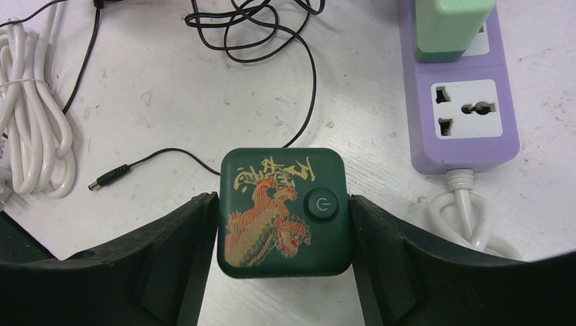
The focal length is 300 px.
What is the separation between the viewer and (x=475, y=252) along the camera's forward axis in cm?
7.4

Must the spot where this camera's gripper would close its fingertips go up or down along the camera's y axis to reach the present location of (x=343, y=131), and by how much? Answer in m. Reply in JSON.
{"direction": "up", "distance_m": 0.040}

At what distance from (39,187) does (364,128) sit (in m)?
0.256

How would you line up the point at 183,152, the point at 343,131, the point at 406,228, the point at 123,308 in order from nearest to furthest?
the point at 123,308
the point at 406,228
the point at 343,131
the point at 183,152

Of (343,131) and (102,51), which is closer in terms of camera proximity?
(343,131)

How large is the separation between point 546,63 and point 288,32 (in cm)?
17.5

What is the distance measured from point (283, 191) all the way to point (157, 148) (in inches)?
6.17

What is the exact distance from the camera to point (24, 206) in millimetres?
250

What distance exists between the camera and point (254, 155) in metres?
0.123

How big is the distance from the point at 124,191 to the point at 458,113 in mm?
240

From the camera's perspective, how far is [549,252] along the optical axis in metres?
0.170

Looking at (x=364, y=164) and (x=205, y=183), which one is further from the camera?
(x=205, y=183)

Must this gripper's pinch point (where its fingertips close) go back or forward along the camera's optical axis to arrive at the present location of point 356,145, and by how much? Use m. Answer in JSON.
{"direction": "forward", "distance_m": 0.053}

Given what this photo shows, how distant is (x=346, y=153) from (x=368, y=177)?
0.022 m

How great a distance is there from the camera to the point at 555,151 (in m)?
0.176

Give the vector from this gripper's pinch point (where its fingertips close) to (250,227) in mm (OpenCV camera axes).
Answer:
(-11, 6, -36)

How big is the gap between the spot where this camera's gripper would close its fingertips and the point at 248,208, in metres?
0.036

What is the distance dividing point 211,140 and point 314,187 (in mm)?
130

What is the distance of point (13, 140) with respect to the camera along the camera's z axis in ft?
0.831

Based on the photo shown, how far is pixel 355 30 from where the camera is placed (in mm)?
220

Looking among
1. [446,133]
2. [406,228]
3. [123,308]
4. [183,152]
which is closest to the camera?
[123,308]

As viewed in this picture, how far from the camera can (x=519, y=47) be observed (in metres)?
0.193

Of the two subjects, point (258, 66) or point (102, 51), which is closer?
point (258, 66)

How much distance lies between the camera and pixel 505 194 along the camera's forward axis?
17.7 centimetres

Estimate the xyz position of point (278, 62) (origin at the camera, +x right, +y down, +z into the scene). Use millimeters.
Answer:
(-6, -78, 228)

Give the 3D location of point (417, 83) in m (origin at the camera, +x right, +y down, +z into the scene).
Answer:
(0.077, -0.046, 0.171)

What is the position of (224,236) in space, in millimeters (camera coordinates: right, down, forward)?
(-24, 28, 113)
